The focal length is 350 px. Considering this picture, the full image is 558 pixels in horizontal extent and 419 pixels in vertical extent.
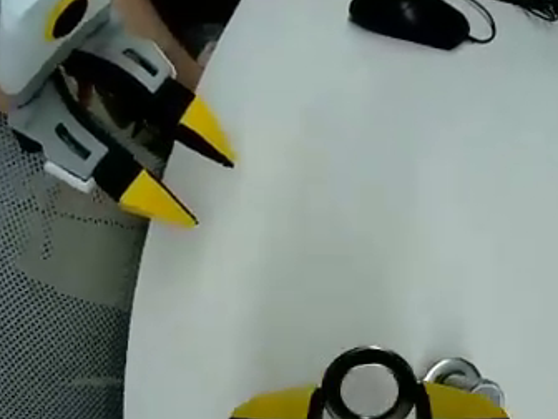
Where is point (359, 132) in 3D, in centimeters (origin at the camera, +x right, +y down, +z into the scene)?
(5.7, -5.7, 24.6)

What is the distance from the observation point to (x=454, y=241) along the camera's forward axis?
0.653ft

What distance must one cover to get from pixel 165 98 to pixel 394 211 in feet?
0.53

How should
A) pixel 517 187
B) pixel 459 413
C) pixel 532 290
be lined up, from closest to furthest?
pixel 459 413
pixel 532 290
pixel 517 187

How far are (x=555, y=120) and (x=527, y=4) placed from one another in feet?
0.58

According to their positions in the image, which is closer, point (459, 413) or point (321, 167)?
point (459, 413)

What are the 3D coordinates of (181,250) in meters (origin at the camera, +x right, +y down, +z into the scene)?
(-0.069, 0.027, 0.239)

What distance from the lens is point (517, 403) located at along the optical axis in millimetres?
149

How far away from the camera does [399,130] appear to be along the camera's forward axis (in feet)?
0.79

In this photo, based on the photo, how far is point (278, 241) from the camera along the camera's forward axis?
0.23 metres

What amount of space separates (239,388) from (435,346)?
12.1 centimetres

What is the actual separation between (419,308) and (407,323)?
0.01 m

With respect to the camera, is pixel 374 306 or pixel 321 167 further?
pixel 321 167

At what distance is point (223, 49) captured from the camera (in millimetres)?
323

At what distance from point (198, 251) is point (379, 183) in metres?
0.13

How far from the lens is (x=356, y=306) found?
7.77 inches

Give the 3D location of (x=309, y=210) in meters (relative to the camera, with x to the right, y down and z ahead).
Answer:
(0.020, 0.001, 0.229)

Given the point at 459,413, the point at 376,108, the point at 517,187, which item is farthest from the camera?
the point at 376,108

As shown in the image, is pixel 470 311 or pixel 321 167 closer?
pixel 470 311

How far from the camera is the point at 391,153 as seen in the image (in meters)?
0.23

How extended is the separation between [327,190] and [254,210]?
0.05 metres

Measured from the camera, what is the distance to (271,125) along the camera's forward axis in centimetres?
26.6

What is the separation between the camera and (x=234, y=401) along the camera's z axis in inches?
7.50
